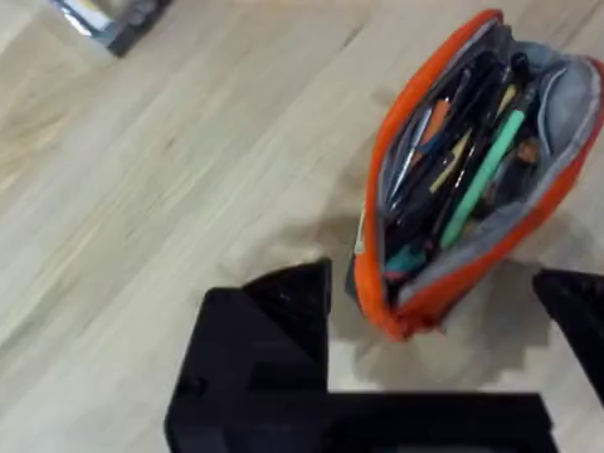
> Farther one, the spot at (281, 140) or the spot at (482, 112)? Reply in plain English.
The spot at (281, 140) is deeper.
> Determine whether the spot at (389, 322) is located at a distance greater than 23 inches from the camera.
no
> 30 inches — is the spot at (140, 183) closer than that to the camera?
yes
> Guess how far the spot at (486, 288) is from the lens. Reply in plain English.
About 13.4 inches.
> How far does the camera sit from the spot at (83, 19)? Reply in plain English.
Close to 14.5 inches.
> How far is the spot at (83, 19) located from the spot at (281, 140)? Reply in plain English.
roughly 7.0 inches
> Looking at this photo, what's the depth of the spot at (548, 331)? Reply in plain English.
About 13.1 inches.
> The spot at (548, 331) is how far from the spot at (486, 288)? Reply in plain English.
2.2 inches or so.
